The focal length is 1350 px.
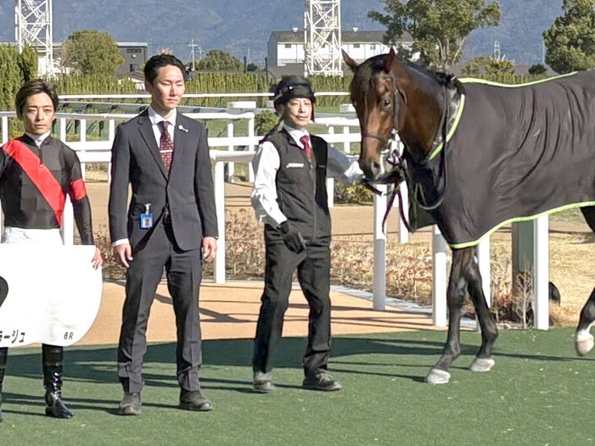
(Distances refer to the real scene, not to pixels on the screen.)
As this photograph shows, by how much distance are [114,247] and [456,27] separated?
59966mm

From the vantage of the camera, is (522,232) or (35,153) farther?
(522,232)

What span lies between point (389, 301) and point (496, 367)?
2.48 meters

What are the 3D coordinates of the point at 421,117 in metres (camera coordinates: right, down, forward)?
(0.58, -0.49, 6.28)

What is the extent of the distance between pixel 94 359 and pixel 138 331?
1375 millimetres

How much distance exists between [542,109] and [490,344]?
119 centimetres

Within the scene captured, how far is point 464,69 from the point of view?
66.8m

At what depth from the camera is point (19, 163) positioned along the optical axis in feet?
18.7

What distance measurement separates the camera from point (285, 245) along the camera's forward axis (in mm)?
6146

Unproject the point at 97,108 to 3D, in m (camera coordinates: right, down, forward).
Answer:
(-5.05, -2.90, 34.03)

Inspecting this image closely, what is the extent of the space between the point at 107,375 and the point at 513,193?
219cm

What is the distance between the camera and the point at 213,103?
150ft

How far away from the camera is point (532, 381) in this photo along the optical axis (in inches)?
252

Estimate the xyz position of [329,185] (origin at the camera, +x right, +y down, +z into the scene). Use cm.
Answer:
(35, -41, 1449)

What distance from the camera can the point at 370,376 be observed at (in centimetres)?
656

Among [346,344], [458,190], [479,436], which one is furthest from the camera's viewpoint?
[346,344]

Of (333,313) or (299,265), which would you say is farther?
(333,313)

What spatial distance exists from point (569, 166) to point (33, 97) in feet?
8.62

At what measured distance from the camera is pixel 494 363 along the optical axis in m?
6.78

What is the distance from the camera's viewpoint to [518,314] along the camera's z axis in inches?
323

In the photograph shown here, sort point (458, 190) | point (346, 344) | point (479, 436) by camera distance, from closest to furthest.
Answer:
point (479, 436) → point (458, 190) → point (346, 344)

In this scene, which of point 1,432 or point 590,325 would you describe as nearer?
point 1,432

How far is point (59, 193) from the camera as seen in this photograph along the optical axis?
578 cm
